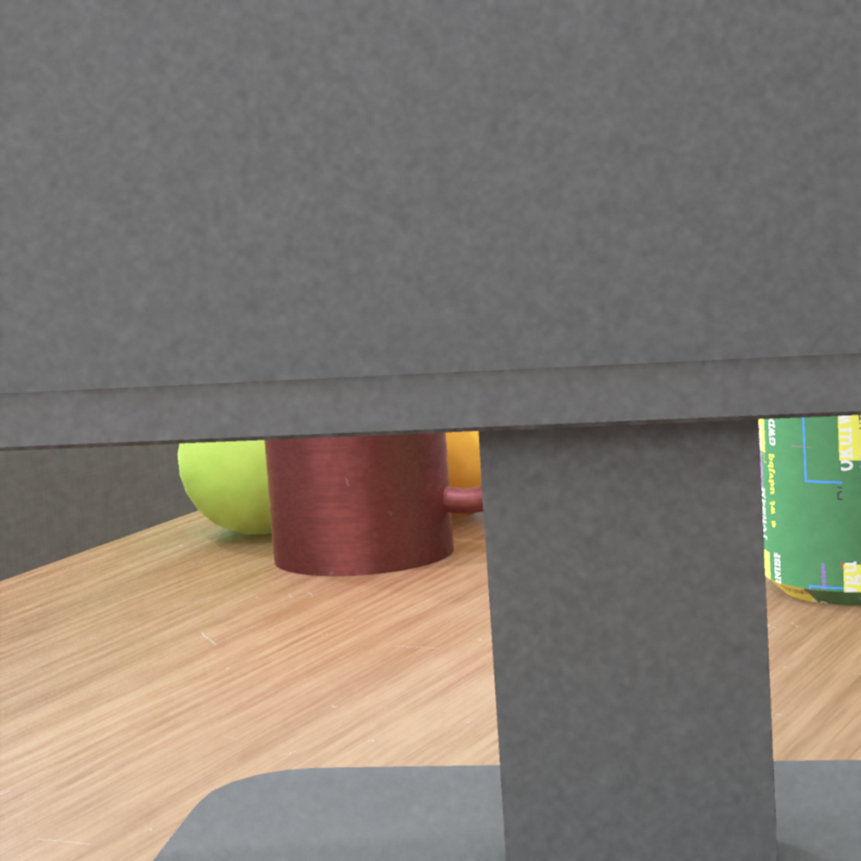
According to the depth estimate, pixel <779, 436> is 26.1 inches from the camera.
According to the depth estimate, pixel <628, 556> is 15.8 inches from the camera.
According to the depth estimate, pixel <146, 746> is 22.1 inches from the camera.
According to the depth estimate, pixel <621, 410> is 15.3 inches from the camera.
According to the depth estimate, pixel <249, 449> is 31.7 inches from the camera.
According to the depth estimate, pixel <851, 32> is 14.5 inches from the camera.
